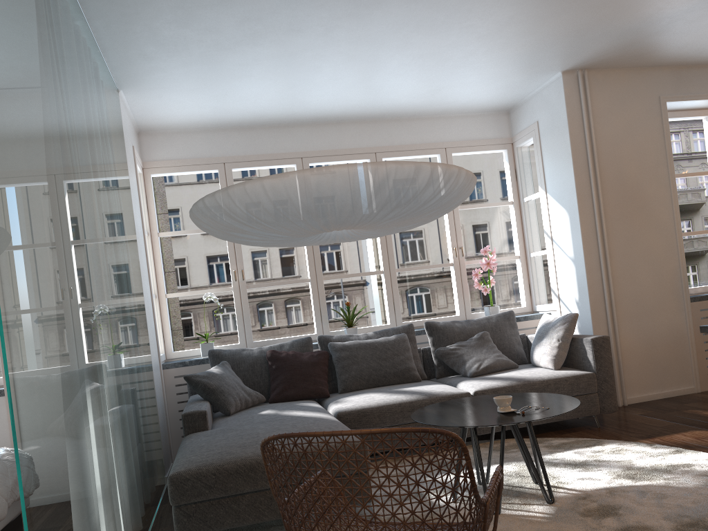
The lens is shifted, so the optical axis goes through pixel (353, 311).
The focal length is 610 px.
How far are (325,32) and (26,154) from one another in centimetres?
244

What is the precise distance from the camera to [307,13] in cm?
353

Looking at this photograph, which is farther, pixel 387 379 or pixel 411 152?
pixel 411 152

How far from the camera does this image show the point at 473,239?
178ft

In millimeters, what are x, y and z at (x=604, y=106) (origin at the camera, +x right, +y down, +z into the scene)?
(2087, -1710, 5091)

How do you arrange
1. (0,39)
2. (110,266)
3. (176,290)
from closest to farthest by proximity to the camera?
(0,39), (110,266), (176,290)

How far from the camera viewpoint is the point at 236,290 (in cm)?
537

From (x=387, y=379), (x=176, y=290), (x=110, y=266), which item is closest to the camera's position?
(x=110, y=266)

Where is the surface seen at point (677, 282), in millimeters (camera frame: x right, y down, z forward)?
(2749, -247, 5200)

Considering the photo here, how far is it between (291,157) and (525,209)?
14184mm

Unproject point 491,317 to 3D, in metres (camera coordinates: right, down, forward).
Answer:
(1.18, 0.05, 5.25)

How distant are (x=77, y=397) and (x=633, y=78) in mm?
5029

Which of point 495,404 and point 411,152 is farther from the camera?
point 411,152

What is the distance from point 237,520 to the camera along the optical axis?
2.89 meters

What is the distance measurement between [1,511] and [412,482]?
2.14 meters

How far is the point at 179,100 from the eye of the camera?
15.2ft

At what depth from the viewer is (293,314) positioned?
59987 mm

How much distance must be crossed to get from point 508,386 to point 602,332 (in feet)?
4.27

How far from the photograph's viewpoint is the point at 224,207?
2.67 meters

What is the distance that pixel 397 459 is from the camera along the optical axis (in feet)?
13.6

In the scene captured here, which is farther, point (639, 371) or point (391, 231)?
point (639, 371)

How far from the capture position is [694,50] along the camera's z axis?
489cm

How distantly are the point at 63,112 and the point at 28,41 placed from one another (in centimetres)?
43
